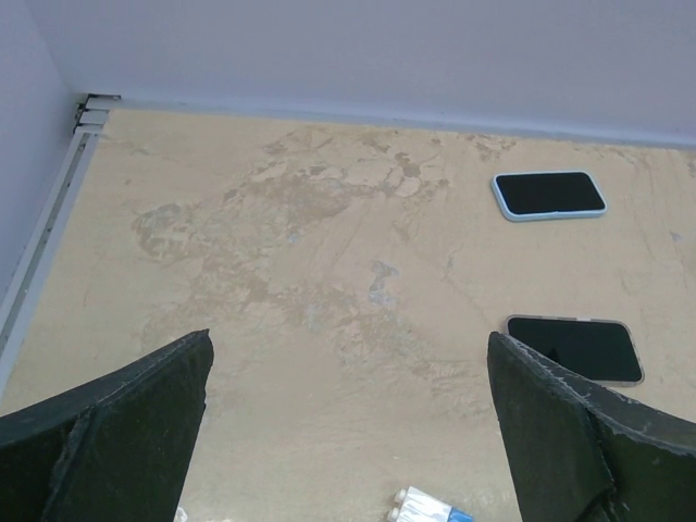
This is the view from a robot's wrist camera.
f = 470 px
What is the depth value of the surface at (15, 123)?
53.5 cm.
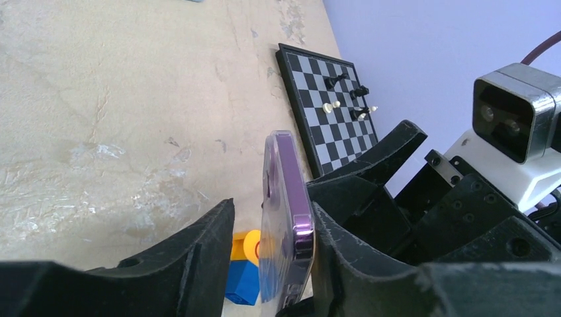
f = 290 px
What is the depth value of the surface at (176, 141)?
32.7 cm.
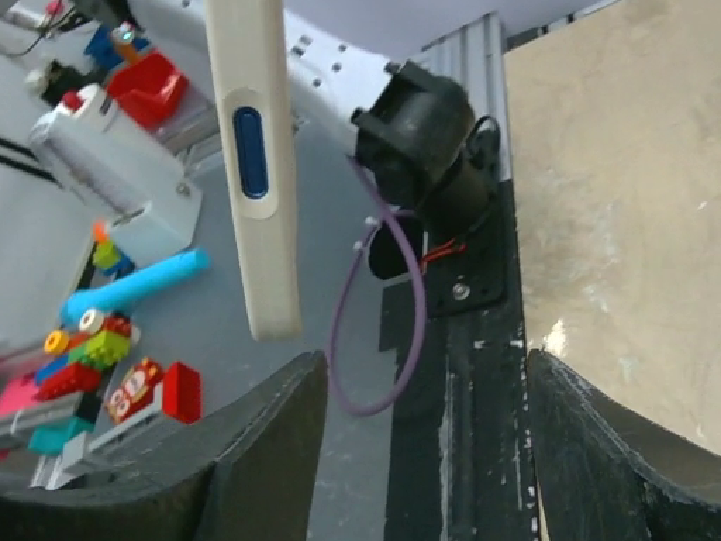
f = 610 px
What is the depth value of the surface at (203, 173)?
89.7 cm.
